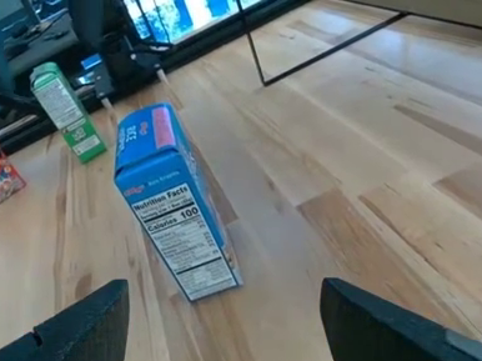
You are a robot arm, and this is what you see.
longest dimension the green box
14 cm
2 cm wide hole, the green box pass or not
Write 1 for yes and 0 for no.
0
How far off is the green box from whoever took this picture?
51 cm
